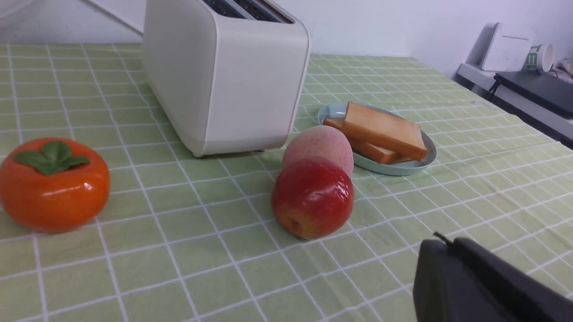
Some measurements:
Q: Test: the red apple at (313, 191) width greater than 4 cm?
A: Yes
Q: Straight-line distance, the plate at (333, 111) to the red apple at (313, 191)?
A: Roughly 30.1 cm
Q: How far off is the plate at (333, 111) from whoever took this picture?
A: Roughly 63.0 cm
Q: I'd like to know which is nearer the camera: the orange persimmon at (54, 171) or the red apple at (313, 191).
A: The orange persimmon
